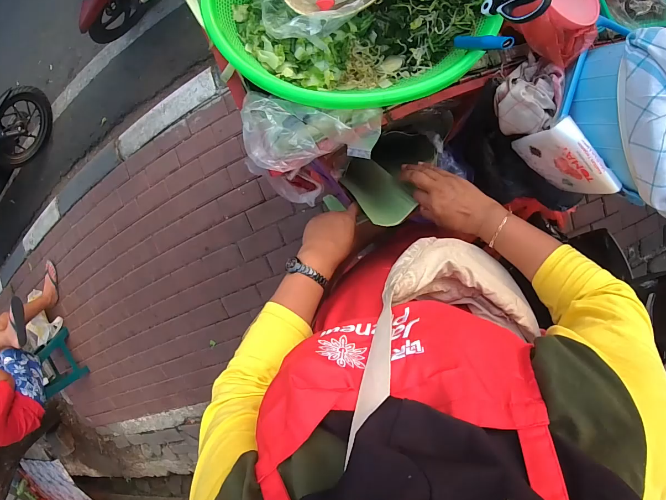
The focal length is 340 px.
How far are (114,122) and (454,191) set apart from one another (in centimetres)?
187.1

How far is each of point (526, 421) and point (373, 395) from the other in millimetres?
119

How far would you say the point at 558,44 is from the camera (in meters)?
0.335

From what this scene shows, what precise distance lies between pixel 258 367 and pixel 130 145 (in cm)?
145.0

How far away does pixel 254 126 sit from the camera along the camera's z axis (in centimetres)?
36.4

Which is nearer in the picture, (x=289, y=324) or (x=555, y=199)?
(x=289, y=324)

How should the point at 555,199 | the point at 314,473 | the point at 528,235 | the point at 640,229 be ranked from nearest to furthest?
the point at 314,473
the point at 528,235
the point at 555,199
the point at 640,229

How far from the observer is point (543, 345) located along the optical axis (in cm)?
21.9

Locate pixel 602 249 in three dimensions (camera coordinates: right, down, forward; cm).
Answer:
(80.4, -1.4, 78.5)

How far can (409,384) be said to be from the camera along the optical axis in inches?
9.65

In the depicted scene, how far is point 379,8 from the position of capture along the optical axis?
0.375 meters

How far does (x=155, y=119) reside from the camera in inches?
50.35

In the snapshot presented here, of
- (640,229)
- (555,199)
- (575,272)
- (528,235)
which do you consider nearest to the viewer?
(575,272)

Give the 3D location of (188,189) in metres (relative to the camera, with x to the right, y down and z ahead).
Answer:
(-0.629, -0.265, 1.361)

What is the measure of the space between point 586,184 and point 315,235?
0.412 metres

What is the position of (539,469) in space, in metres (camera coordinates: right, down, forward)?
(0.115, 0.127, 0.137)

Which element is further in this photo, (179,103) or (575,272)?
(179,103)

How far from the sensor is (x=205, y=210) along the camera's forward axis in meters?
1.361

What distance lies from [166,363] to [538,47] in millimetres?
1928

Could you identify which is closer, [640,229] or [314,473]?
[314,473]

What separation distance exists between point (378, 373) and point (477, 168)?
1.504 feet

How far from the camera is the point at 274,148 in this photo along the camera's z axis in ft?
1.341

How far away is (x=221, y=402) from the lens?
35.4 cm
